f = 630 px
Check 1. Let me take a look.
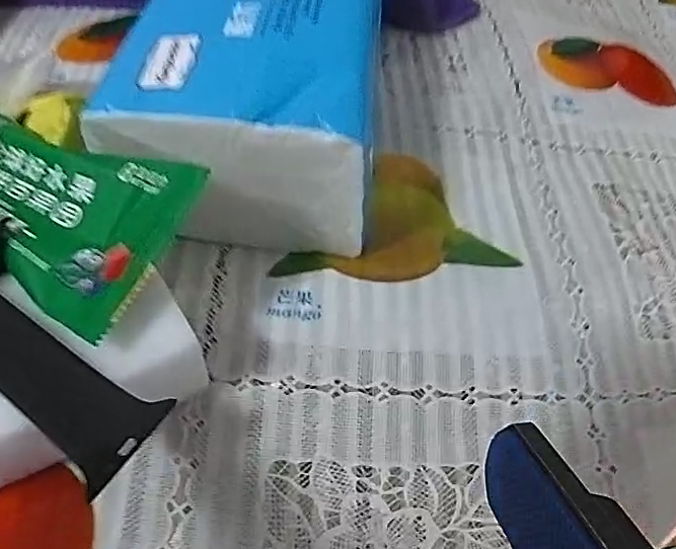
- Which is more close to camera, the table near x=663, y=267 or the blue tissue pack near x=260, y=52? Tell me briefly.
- Going with the blue tissue pack.
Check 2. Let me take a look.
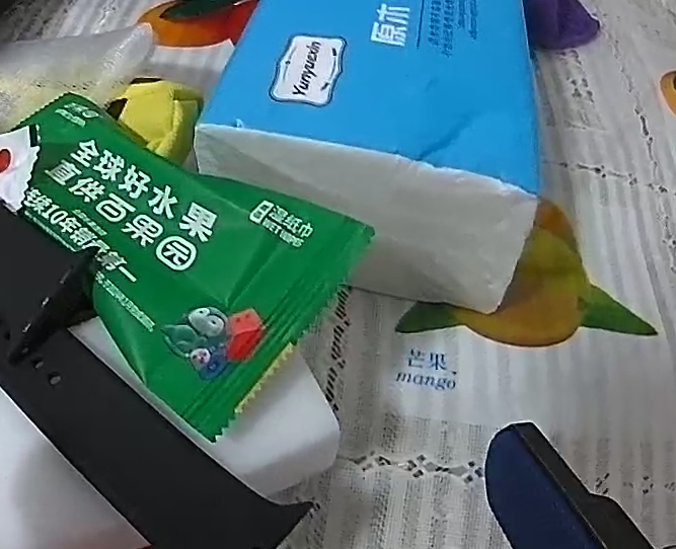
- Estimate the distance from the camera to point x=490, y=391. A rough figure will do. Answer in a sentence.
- It's 0.17 metres away.
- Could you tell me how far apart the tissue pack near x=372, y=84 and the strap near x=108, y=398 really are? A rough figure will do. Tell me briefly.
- Just about 0.10 metres.
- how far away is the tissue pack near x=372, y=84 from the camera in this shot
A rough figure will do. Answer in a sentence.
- That's 0.15 metres.
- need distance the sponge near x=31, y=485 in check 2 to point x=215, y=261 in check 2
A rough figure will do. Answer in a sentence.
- I get 0.06 metres.
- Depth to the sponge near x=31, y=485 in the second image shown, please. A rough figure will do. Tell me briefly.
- 0.11 metres from the camera.
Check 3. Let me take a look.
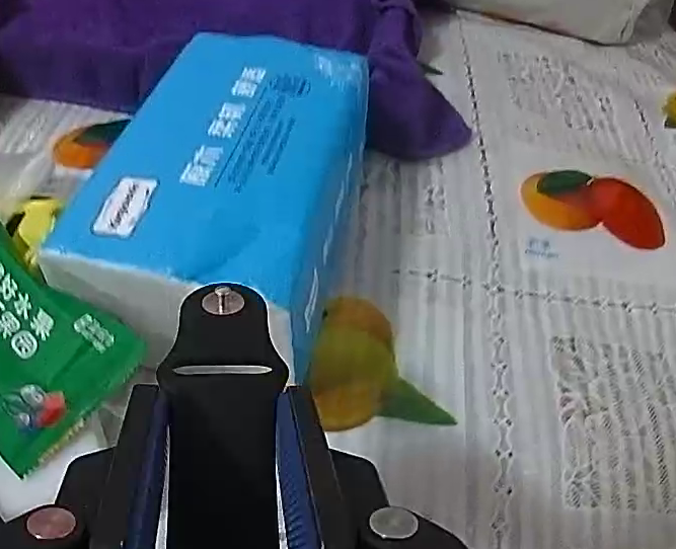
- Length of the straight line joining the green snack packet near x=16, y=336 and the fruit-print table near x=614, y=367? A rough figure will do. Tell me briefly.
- roughly 0.23 metres
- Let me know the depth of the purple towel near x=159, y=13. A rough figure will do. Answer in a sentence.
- I'd say 0.41 metres.
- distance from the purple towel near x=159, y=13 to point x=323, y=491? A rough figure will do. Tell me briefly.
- About 0.41 metres apart.
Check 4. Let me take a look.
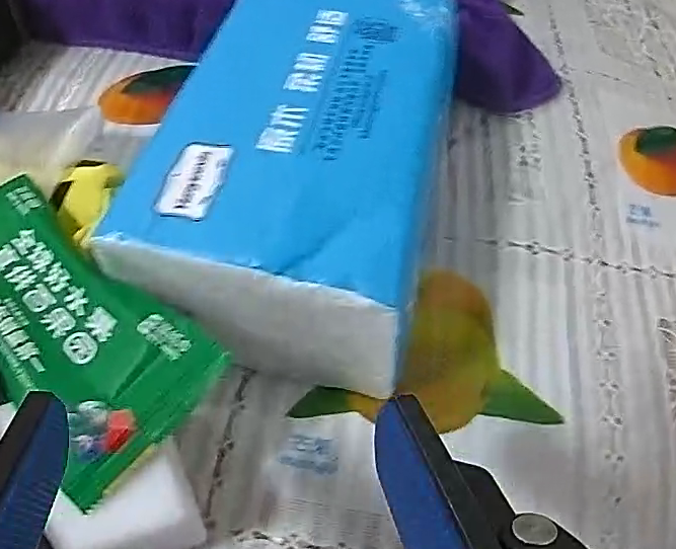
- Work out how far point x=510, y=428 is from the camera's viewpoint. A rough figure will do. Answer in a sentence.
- I'd estimate 0.19 metres.
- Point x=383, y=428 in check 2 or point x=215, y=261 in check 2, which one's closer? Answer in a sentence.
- I'd say point x=215, y=261 in check 2.
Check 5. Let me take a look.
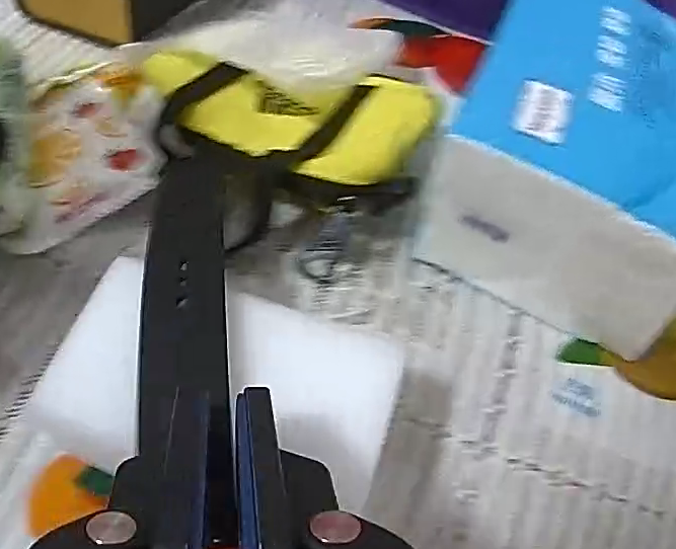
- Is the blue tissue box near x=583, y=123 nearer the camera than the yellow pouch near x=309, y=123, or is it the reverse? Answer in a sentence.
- The blue tissue box is closer.
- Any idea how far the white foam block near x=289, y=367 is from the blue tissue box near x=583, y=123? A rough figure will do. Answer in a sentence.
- That's roughly 0.11 metres.
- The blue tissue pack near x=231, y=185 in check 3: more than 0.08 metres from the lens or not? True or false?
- True
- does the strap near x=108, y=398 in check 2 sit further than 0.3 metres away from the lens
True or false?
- False
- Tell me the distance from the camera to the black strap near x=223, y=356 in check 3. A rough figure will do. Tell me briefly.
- Close to 0.13 metres.
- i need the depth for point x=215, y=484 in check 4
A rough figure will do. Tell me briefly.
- Roughly 0.18 metres.
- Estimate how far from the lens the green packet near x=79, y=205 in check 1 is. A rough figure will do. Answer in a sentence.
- That's 0.17 metres.
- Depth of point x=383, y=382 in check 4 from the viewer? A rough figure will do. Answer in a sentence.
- It's about 0.19 metres away.
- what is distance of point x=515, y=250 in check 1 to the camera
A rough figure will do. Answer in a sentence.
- It's roughly 0.22 metres from the lens.
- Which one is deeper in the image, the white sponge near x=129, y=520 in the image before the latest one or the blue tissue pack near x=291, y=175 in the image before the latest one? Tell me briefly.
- The blue tissue pack, by depth.
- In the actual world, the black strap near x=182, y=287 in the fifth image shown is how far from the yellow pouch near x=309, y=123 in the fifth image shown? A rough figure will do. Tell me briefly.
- About 0.09 metres apart.
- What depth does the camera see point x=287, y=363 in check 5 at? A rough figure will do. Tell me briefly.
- 0.15 metres from the camera.
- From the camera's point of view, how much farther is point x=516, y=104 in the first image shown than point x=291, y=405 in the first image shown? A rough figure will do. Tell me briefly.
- Roughly 0.09 metres.
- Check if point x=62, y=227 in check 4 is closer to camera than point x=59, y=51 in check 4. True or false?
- True
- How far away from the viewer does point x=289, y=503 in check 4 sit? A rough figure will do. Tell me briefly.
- Roughly 0.18 metres from the viewpoint.
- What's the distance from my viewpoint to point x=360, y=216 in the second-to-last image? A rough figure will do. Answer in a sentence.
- I'd say 0.17 metres.
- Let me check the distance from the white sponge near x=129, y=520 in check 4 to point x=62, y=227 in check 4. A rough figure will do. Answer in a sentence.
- It comes to 0.10 metres.
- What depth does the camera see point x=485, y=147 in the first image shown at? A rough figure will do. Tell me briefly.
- Looks like 0.26 metres.
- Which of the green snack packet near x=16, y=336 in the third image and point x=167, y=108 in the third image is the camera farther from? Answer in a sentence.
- It would be point x=167, y=108 in the third image.
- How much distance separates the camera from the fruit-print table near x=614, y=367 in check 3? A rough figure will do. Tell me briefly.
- Depth: 0.24 metres.
